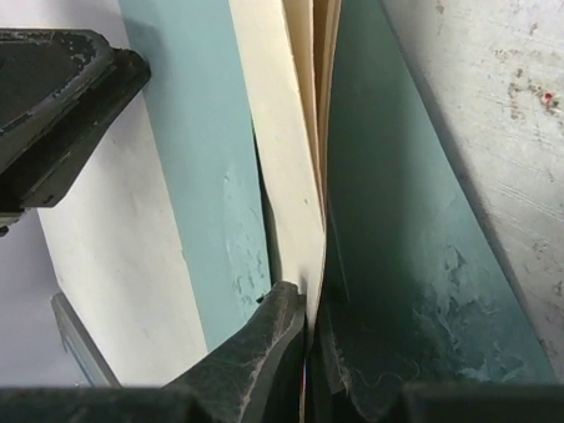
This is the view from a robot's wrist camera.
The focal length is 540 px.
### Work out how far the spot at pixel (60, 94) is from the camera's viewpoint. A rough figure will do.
About 18 cm.

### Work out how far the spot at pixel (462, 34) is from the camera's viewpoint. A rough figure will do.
About 9 cm.

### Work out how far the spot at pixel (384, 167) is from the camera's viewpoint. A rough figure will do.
About 12 cm.

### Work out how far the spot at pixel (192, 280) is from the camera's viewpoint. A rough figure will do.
About 24 cm.

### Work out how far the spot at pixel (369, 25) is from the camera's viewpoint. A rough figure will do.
About 11 cm.

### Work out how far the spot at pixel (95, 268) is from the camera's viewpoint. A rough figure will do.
About 42 cm.

